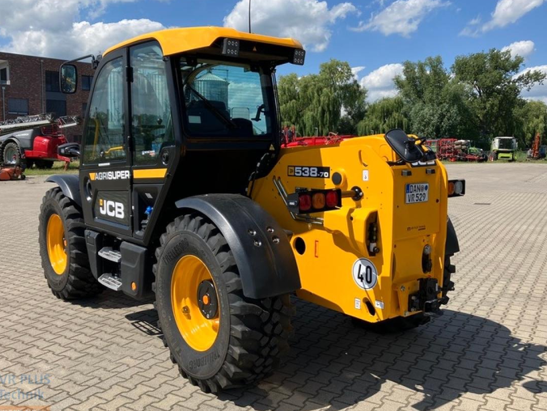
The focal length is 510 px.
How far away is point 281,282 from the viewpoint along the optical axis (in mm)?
3182

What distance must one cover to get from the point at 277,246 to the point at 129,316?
2377 mm

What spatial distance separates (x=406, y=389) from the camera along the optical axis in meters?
3.63

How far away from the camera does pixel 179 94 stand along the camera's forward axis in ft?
12.4

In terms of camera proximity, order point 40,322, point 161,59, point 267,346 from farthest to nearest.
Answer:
point 40,322, point 161,59, point 267,346

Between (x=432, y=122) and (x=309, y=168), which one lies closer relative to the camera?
(x=309, y=168)

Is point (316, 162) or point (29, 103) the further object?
point (29, 103)

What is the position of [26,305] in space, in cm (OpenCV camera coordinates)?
(-260, 105, 530)

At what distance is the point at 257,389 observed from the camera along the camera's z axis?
11.6 ft

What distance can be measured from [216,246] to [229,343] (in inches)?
23.9

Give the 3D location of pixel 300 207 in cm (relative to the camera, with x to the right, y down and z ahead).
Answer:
(16, 1, 319)

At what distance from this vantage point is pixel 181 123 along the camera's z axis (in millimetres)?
3743

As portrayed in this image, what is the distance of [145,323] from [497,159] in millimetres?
51620

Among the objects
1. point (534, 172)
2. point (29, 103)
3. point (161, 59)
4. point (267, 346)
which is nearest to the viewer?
point (267, 346)

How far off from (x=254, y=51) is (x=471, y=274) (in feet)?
15.5

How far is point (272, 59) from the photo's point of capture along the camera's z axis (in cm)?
422

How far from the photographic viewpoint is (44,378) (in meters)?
3.65

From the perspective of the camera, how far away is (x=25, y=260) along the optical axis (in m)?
7.43

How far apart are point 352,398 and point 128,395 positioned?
4.94 ft

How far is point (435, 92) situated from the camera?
189ft

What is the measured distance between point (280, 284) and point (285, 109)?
3930cm

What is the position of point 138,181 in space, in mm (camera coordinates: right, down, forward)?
(-1121, -196, 4207)
